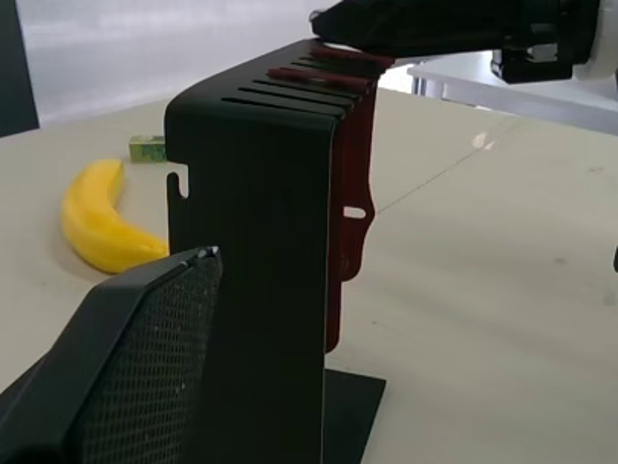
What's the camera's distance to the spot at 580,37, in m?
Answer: Somewhere near 0.22 m.
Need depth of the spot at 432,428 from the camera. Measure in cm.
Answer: Approximately 29 cm.
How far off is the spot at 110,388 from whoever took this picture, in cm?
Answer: Maybe 7 cm.
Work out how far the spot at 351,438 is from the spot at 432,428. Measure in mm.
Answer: Around 41 mm, point to point.
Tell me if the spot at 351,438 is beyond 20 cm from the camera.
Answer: Yes
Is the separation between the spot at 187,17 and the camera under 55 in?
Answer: Yes
